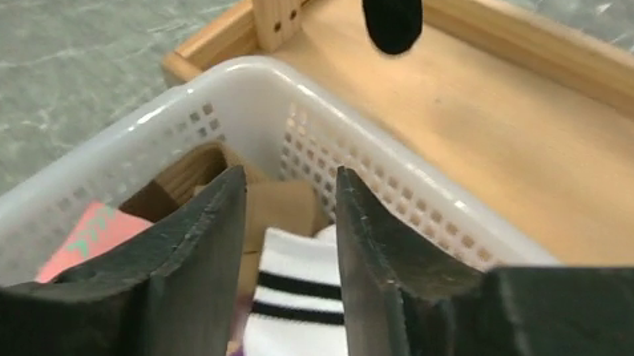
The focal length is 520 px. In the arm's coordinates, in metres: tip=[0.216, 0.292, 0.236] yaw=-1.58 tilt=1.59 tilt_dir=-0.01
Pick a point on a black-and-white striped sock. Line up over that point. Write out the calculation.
Black-and-white striped sock: at (294, 336)
Going straight down, the gripper lands at: (314, 354)
Error right in the picture ≈ -0.011 m
Error up in the picture ≈ 0.010 m
Picture right, in the arm's axes = (cos(yaw), sin(yaw)) = (cos(-1.58), sin(-1.58)) = (-0.009, -1.000)
Picture up, in the arm's axes = (-sin(yaw), cos(yaw)) = (1.000, -0.009)
Move = error right × picture right + error up × picture up = -0.011 × (-0.009, -1.000) + 0.010 × (1.000, -0.009) = (0.010, 0.011) m
Goal = tip + move = (0.216, 0.292) + (0.010, 0.011) = (0.226, 0.303) m
Distance to move = √(0.010² + 0.011²) = 0.015 m
Lined up before moving (within 0.02 m)? 0.015 < 0.02, so yes
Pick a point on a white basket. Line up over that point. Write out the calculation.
White basket: at (250, 104)
Going straight down, the gripper lands at: (314, 354)
Error right in the picture ≈ -0.041 m
Error up in the picture ≈ 0.153 m
Picture right, in the arm's axes = (cos(yaw), sin(yaw)) = (cos(-1.58), sin(-1.58)) = (-0.009, -1.000)
Picture up, in the arm's axes = (-sin(yaw), cos(yaw)) = (1.000, -0.009)
Move = error right × picture right + error up × picture up = -0.041 × (-0.009, -1.000) + 0.153 × (1.000, -0.009) = (0.153, 0.040) m
Goal = tip + move = (0.216, 0.292) + (0.153, 0.040) = (0.369, 0.332) m
Distance to move = √(0.153² + 0.040²) = 0.158 m
Lined up before moving (within 0.02 m)? 0.158 ≥ 0.02, so no
